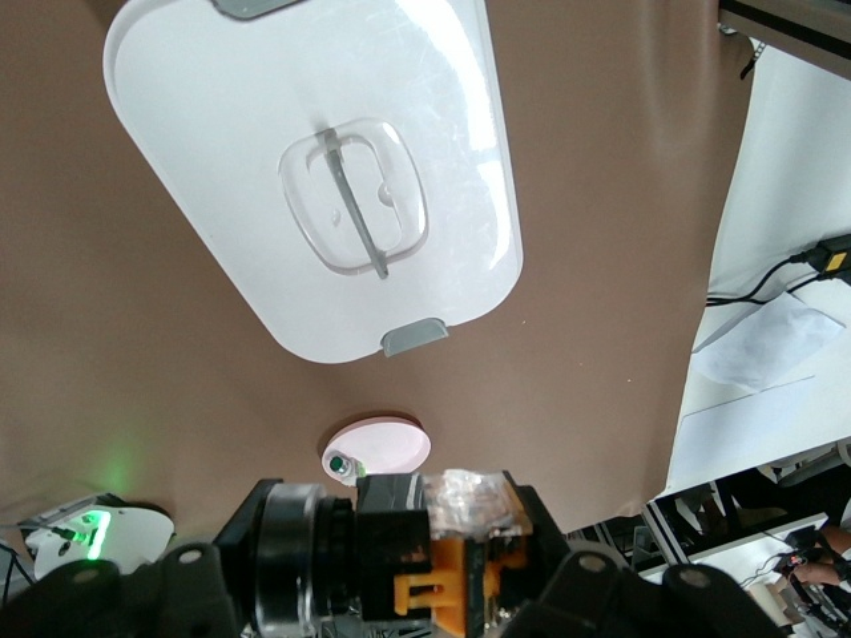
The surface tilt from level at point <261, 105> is 2 degrees.
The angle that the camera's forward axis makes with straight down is 45 degrees.
